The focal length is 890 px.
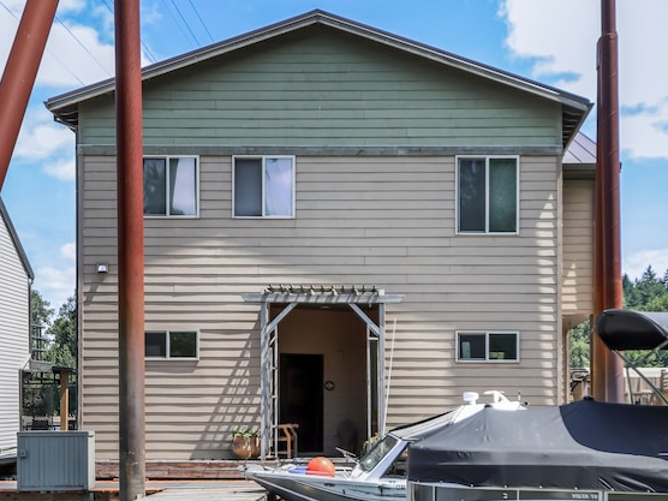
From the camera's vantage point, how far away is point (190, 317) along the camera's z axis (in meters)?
15.0

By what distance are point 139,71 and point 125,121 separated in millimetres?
673

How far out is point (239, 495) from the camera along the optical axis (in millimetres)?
11320

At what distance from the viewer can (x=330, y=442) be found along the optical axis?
56.1 ft

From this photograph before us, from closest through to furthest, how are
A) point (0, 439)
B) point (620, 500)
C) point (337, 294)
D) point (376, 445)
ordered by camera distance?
point (620, 500)
point (376, 445)
point (337, 294)
point (0, 439)

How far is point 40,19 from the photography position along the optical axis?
8.56 metres

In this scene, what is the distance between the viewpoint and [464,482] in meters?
5.66

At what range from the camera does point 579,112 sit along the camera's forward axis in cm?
1507

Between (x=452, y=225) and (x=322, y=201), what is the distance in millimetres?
2249

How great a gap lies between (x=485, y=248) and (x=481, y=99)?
2550 mm

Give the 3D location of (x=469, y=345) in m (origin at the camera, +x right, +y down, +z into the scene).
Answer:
(2.27, 1.60, 14.99)

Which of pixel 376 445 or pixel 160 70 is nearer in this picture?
pixel 376 445

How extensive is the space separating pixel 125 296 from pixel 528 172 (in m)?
7.39

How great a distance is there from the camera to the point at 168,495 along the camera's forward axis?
11300mm

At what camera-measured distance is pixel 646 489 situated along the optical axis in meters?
5.43

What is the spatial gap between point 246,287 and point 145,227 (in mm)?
2020

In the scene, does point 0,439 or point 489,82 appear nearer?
point 489,82

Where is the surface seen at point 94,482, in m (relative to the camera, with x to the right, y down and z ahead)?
(-3.57, 3.45, 13.23)

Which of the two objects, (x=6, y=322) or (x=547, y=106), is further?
(x=6, y=322)

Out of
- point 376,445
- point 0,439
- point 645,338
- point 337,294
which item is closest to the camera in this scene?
point 645,338

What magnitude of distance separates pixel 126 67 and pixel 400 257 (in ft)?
19.7

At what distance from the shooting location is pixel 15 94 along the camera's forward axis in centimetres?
837

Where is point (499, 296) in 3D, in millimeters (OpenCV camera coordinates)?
(2789, 770, 15039)
